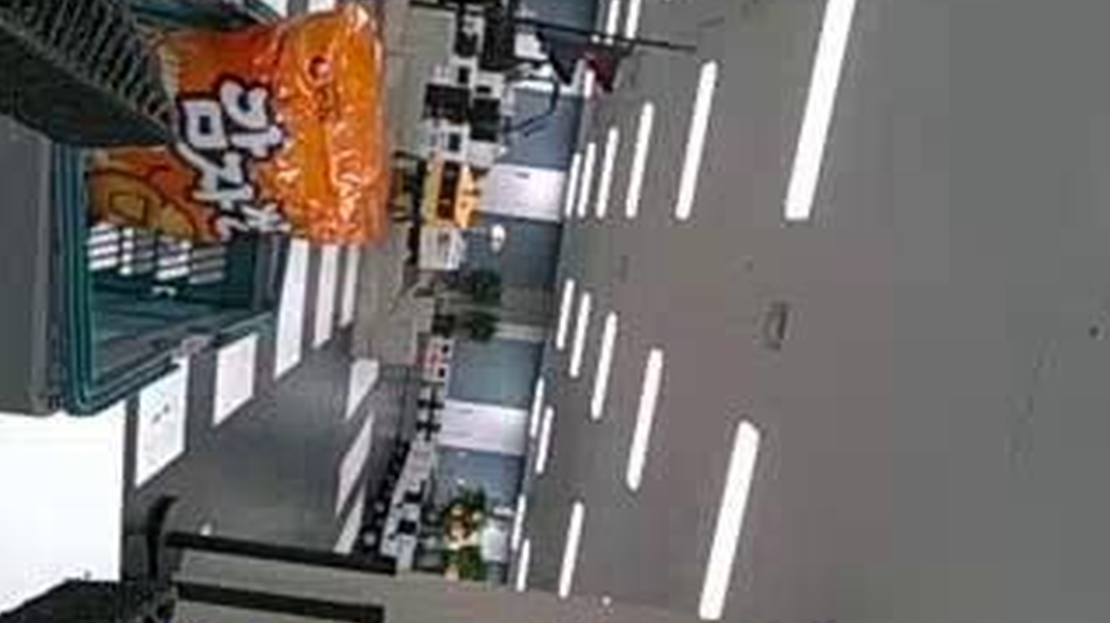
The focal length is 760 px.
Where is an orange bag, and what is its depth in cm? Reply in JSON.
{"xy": [274, 162], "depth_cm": 46.1}
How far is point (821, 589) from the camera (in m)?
3.246
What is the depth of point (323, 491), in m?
6.202
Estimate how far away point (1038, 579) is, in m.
2.092
